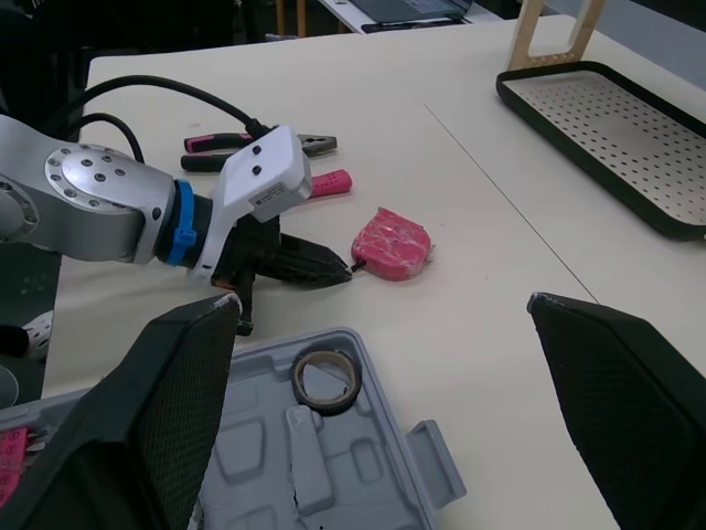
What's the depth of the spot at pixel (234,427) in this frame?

Estimated at 255 millimeters.

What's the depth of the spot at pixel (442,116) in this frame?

Estimated at 536 millimeters.

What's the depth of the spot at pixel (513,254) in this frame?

Estimated at 377 millimeters.

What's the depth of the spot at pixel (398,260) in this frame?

Estimated at 340 millimeters.

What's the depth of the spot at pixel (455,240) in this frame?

Estimated at 386 millimeters.

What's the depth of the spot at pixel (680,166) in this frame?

Estimated at 446 millimeters.

